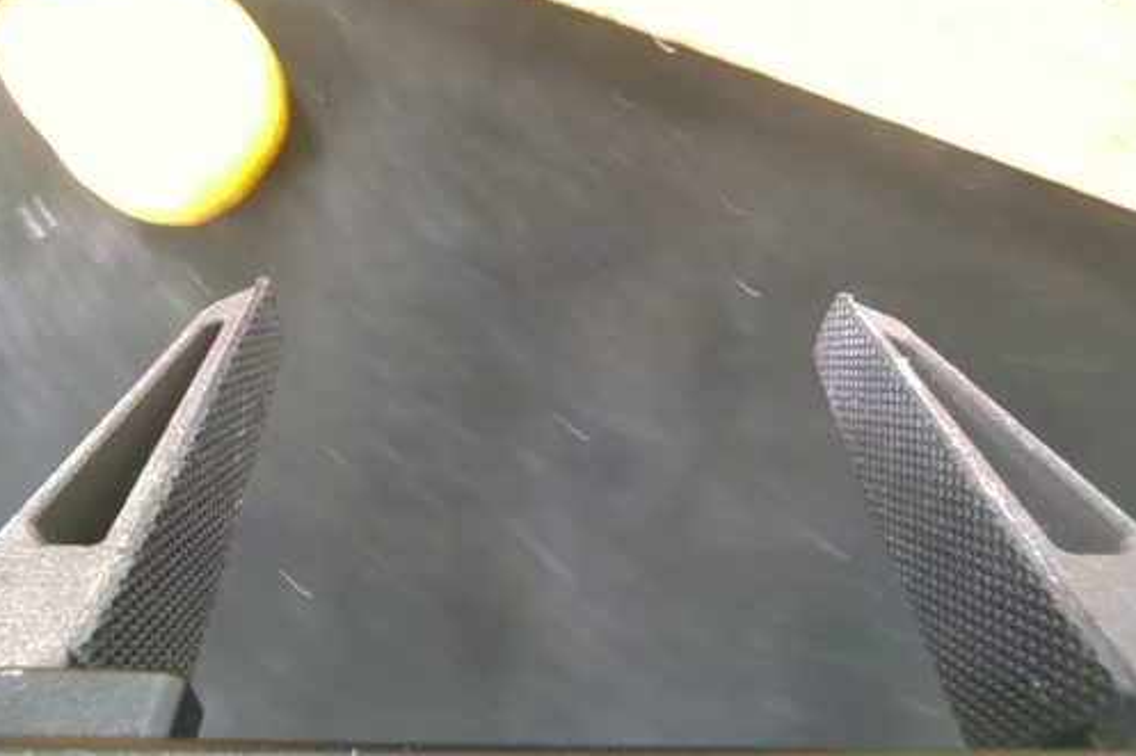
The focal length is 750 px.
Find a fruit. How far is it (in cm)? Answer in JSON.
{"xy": [140, 85], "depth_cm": 22.1}
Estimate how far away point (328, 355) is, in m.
0.25
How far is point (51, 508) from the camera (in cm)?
8.3
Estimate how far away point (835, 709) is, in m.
0.24
